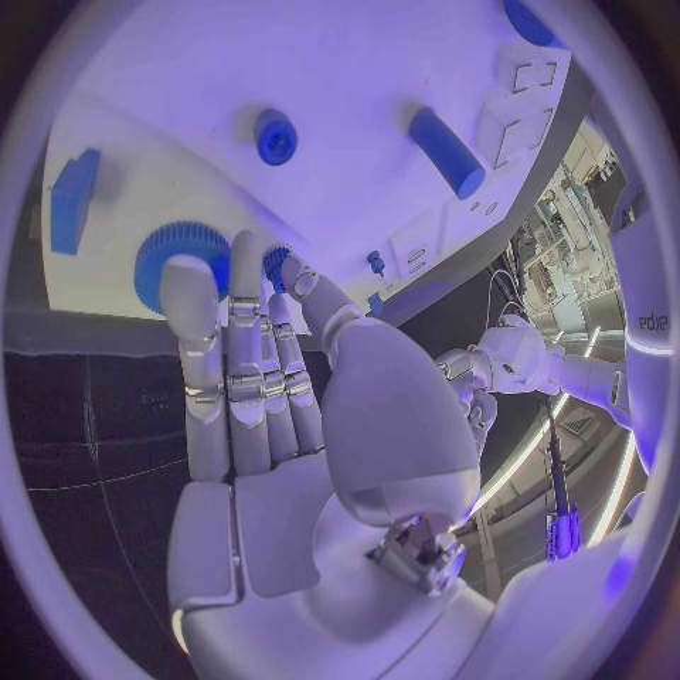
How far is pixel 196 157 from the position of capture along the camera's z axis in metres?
0.051

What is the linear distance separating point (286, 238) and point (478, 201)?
20.4 centimetres

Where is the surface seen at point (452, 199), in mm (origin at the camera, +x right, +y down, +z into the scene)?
(116, -110, 146)

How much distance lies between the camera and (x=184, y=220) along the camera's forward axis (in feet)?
0.227

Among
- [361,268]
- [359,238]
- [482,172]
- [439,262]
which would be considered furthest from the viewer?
[439,262]

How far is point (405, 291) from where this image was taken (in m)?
0.351

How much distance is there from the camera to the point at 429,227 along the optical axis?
0.172m

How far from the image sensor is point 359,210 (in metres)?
0.109

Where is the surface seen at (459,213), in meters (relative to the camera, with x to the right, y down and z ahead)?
(0.137, -0.111, 0.164)

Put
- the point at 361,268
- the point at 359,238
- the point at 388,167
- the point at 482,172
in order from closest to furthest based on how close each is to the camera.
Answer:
the point at 482,172 → the point at 388,167 → the point at 359,238 → the point at 361,268

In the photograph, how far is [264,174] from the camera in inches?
2.49

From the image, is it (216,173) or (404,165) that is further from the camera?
(404,165)

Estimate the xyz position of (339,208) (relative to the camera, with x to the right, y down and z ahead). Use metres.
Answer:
(0.003, -0.061, 0.101)

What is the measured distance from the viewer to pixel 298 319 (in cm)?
22.7

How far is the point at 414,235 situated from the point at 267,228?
14.3 centimetres

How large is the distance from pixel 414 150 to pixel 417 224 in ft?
0.290

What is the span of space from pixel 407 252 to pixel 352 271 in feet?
0.215

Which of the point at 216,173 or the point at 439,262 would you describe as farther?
the point at 439,262

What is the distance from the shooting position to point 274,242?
0.115 meters

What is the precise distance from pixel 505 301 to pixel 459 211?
725 millimetres

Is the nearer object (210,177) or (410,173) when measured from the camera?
(210,177)

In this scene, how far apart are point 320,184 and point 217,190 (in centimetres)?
4.9

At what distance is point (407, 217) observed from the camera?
15.1 centimetres
